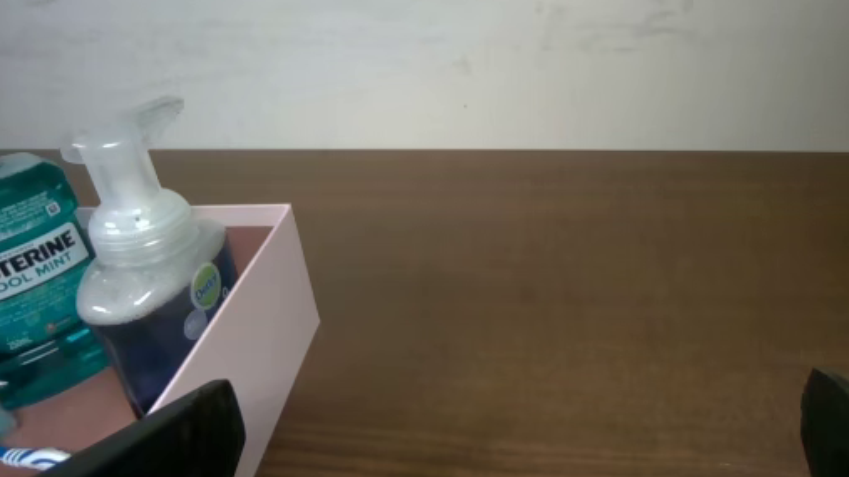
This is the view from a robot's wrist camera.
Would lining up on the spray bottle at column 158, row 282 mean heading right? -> no
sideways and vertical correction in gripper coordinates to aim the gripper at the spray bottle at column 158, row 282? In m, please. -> The sideways and vertical offset from the gripper's axis to the spray bottle at column 158, row 282 is 0.159 m to the left and 0.062 m down.
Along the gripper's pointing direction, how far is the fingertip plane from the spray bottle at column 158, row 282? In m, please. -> It's 0.139 m.
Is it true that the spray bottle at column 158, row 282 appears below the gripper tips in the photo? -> No.
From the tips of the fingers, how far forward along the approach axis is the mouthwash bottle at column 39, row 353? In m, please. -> Estimated 0.175 m.
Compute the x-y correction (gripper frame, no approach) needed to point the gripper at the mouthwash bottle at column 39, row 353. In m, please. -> It's 0.268 m to the left and 0.133 m down in the gripper's frame.
